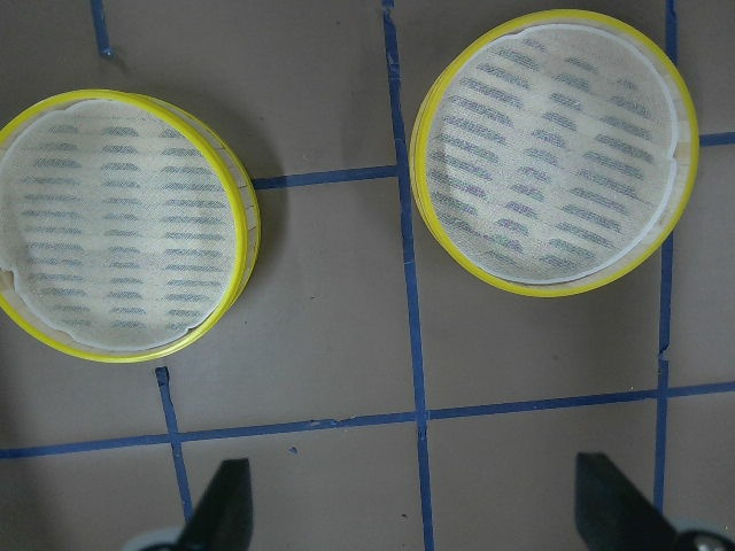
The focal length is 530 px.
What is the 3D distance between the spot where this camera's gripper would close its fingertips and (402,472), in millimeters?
401

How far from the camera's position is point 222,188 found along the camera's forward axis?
0.45 metres

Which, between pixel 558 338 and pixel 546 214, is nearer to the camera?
pixel 546 214

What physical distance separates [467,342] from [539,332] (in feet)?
0.22

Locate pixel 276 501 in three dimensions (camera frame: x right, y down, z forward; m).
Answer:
(-0.095, 0.229, 0.543)

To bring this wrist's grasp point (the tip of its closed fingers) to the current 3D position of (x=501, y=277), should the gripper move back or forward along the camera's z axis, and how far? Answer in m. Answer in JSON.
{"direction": "forward", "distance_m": 0.296}

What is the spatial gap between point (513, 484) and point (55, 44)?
1.919 feet

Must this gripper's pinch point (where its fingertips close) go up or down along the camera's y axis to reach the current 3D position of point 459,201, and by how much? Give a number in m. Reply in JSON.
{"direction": "up", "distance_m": 0.121}

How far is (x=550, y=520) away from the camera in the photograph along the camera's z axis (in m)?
0.55

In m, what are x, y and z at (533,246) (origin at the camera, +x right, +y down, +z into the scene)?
(0.143, -0.026, 0.466)

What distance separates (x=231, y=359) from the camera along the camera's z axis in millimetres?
509

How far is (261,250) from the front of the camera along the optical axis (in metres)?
0.49

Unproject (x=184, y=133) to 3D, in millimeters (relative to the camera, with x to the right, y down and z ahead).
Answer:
(-140, -107, 403)

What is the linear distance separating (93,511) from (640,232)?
593mm

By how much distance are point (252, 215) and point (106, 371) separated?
8.56 inches

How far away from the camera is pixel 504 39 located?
0.42 metres

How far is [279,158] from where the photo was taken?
0.47 m

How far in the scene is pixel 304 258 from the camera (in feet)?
1.60

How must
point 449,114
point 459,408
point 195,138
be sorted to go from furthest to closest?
point 459,408 → point 449,114 → point 195,138

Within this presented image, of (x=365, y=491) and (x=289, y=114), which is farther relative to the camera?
(x=365, y=491)

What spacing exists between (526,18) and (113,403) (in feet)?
1.65

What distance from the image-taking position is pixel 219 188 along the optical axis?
1.460 feet

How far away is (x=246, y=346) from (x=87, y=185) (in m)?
0.20

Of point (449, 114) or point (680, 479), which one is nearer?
point (449, 114)

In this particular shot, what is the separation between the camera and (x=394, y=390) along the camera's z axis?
51.7 cm

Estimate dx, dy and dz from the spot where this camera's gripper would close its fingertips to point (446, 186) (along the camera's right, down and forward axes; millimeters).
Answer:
(53, -133, 293)

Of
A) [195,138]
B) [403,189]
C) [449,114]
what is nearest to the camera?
[195,138]
